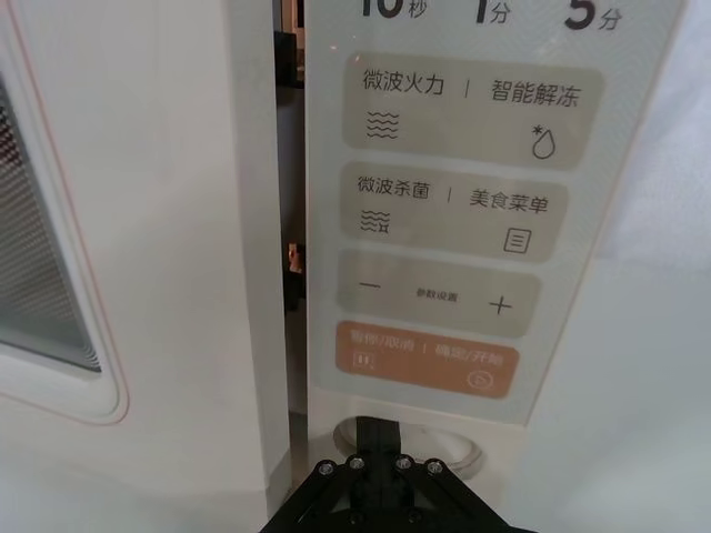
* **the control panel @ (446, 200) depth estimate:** 11.4 centimeters
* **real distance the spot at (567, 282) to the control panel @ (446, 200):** 4.1 centimeters
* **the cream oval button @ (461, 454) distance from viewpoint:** 16.4 centimeters
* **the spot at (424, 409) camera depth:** 15.4 centimeters
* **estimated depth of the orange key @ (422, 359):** 14.3 centimeters
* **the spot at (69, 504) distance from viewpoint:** 18.3 centimeters
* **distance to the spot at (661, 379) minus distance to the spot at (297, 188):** 14.5 centimeters
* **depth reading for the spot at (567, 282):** 11.9 centimeters
